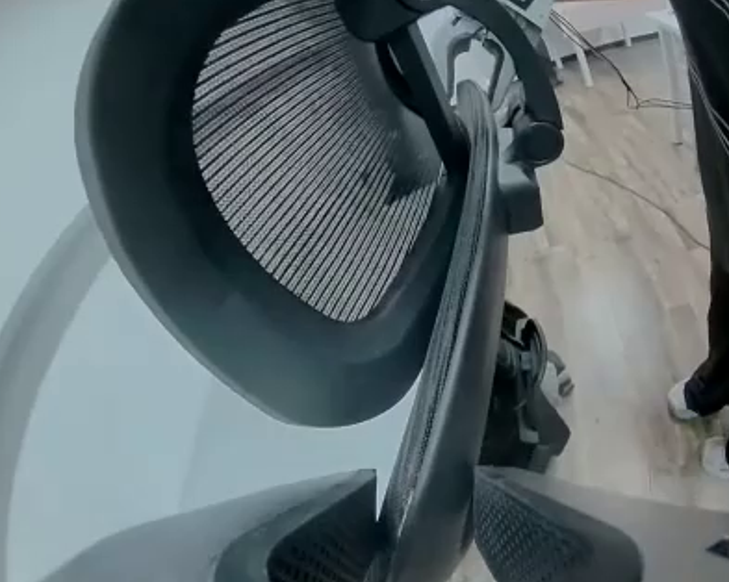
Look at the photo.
Q: Depth reading at the point at column 234, row 421 (cm)? Round it.
A: 96
Q: How far is the point at column 585, row 304 located from the point at column 557, row 290 (cm)? Round it.
A: 14
Q: Are the camera and the point at column 585, row 304 separated by more than 40 cm? Write 1 for yes and 0 for no.
A: 1
Q: The point at column 659, row 314 is it farther from camera than the point at column 557, row 290? Write 1 for yes and 0 for no.
A: 0
